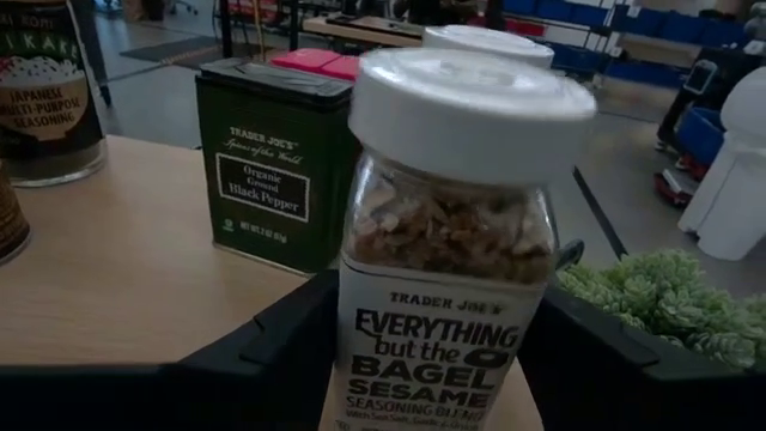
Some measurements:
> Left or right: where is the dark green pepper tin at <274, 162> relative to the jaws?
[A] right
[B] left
B
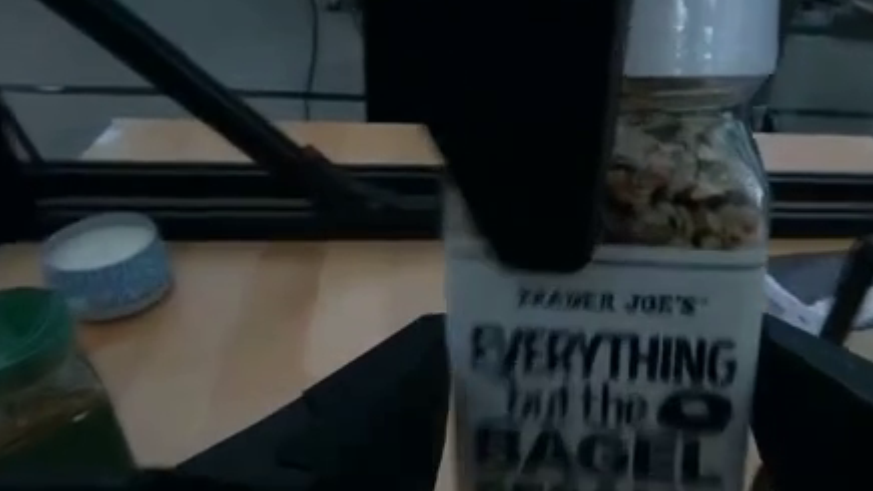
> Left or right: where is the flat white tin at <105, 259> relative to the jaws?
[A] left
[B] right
A
